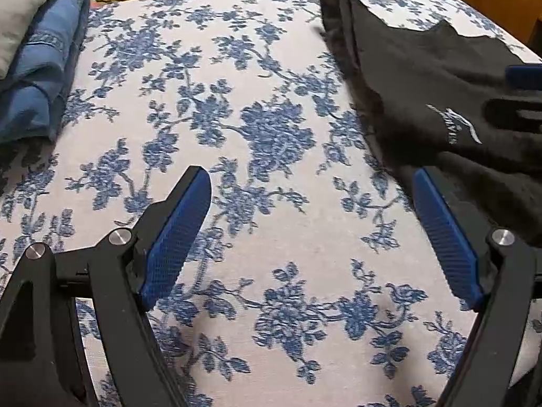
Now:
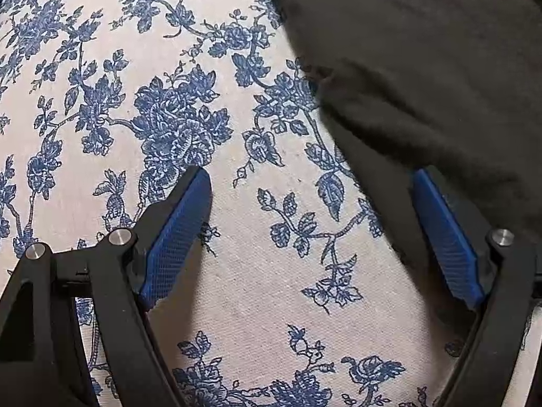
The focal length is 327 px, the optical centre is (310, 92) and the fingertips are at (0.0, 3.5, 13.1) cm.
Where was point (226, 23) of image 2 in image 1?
[305, 74]
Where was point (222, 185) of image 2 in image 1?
[308, 173]
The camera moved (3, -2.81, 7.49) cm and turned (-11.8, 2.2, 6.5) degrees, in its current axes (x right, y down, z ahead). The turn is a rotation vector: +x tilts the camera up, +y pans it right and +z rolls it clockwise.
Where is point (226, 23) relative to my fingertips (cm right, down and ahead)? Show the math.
In image 1: (305, 74)
Lens distortion: small
With the camera's turn undone = (305, 74) rotated by (11.8, -2.2, -6.5) degrees = (286, 6)
Shift in x = 286 - 226 = 60 px
Pixels from centre = 286 - 310 = -24 px
Depth = (focal length × move right - pixels from centre × move ahead) / shift = (327 × 3 - (-24) × 7.49) / 60 = (981 - (-179.76)) / 60 = 1160.76 / 60 = 19.3 cm
Right of the camera ≈ -5.2 cm
Down from the camera ≈ -4.2 cm
From the fingertips = (right, down, depth) - fingertips = (-5.2, -4.2, 19.3) - (0.0, 3.5, 13.1) = (-5.2, -7.7, 6.2) cm
Between the fingers? no
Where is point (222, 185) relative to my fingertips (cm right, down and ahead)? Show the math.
In image 1: (308, 173)
Lens distortion: small
With the camera's turn undone = (308, 173) rotated by (11.8, -2.2, -6.5) degrees = (301, 105)
Shift in y = 105 - 185 = -80 px
Pixels from centre = 105 - 92 = 13 px
Depth = (focal length × move down - pixels from centre × move ahead) / shift = (327 × (-2.81) - 13 × 7.49) / (-80) = (-918.87 - 97.37) / (-80) = -1016.24 / (-80) = 12.7 cm
Right of the camera ≈ -3.6 cm
Down from the camera ≈ 3.8 cm
From the fingertips = (right, down, depth) - fingertips = (-3.6, 3.8, 12.7) - (0.0, 3.5, 13.1) = (-3.6, 0.3, -0.4) cm
Between the fingers? maybe
